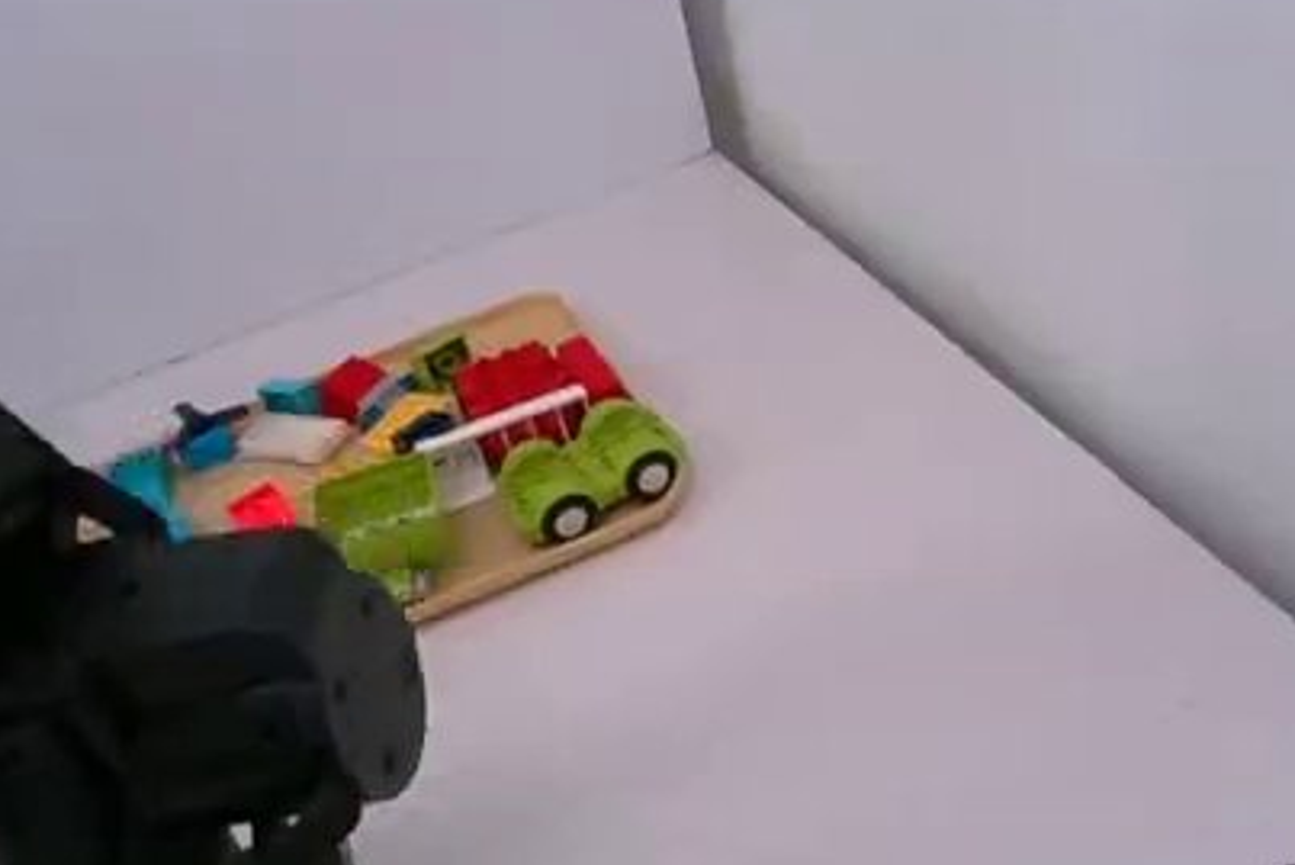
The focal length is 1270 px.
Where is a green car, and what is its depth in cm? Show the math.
Position in the image: (625, 458)
Edges: (511, 510), (672, 429)
Apparent size = sqrt((672 - 511)^2 + (510 - 429)^2) = 180 px
True size ≈ 9.2 cm
Depth = focal length * true size / apparent size = 1270 * 9.2 / 180 = 64.9 cm
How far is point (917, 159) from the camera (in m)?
0.72
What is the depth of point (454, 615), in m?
0.63
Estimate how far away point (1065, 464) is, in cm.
61.6
